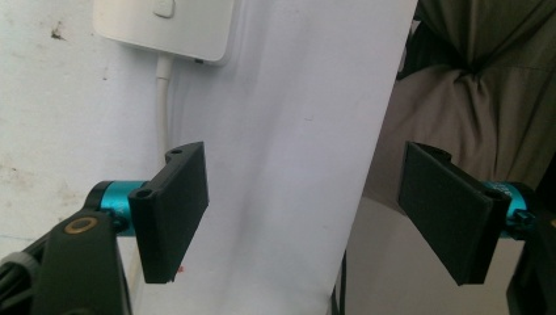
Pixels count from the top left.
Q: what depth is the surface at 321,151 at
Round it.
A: The surface at 321,151 lies at roughly 24 cm from the camera.
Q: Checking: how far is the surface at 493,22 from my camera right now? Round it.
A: The surface at 493,22 appears at a camera distance of 36 cm.
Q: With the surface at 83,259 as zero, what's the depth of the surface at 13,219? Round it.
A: Behind the surface at 83,259, at a greater camera distance, sits the surface at 13,219, by 18 cm.
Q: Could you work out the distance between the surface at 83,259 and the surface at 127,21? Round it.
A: The Euclidean distance from the surface at 83,259 to the surface at 127,21 measures 17 cm.
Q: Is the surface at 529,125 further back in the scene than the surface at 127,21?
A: yes
